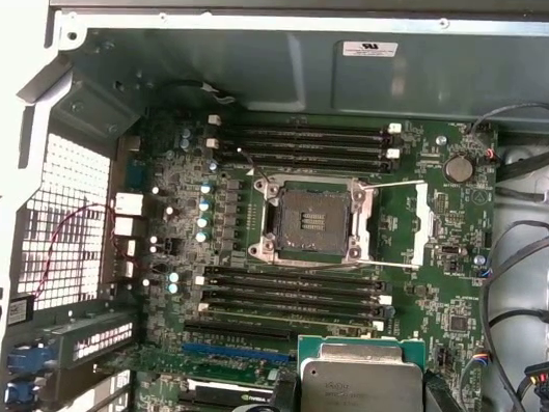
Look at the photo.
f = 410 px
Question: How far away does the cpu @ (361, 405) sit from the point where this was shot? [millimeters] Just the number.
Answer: 144

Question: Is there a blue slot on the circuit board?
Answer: Yes, a long blue one.

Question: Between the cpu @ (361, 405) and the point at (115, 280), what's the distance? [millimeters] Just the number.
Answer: 259

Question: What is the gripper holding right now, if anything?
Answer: It is holding a square processor chip with a silver metal top and a green edge.

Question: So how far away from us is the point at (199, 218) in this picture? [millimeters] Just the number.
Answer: 353

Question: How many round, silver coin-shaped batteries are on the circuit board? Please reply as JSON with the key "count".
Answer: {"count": 1}

